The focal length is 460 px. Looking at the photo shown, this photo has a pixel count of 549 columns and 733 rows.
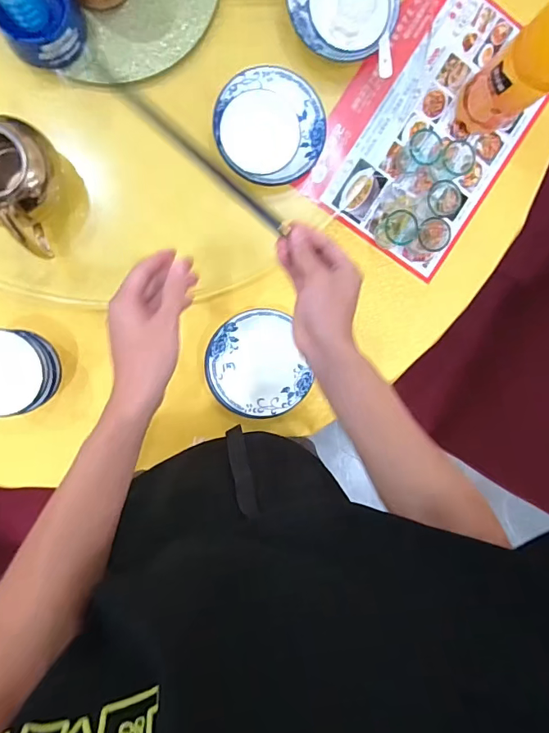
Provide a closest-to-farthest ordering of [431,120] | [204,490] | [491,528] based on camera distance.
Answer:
[491,528]
[204,490]
[431,120]

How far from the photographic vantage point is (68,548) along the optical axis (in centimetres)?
36.0

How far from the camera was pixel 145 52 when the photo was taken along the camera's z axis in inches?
25.89

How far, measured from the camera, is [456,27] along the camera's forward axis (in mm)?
733

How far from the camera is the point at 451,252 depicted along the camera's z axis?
0.756 meters

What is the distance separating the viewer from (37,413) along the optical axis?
0.717 metres

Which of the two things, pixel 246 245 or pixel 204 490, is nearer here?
pixel 204 490

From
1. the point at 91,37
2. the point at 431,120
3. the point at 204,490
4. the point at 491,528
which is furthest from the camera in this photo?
the point at 431,120

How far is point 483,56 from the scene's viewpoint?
2.419 ft

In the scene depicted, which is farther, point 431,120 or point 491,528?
point 431,120

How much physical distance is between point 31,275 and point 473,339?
871 millimetres

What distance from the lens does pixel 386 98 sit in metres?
0.722

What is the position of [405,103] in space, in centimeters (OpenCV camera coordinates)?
(20.7, -41.7, 72.8)

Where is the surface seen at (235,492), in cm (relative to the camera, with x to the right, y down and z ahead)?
(-4.3, 13.8, 50.5)

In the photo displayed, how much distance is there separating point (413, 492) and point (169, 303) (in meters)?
0.287

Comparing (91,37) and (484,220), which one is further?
(484,220)

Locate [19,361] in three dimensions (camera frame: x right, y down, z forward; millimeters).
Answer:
(-334, -6, 599)

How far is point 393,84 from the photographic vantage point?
72.3 cm

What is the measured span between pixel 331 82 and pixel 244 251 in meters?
0.300

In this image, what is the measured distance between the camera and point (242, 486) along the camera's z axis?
51.8cm

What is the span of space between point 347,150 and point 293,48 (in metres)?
0.172

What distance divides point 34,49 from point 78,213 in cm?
21.5

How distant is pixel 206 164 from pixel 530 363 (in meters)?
0.743
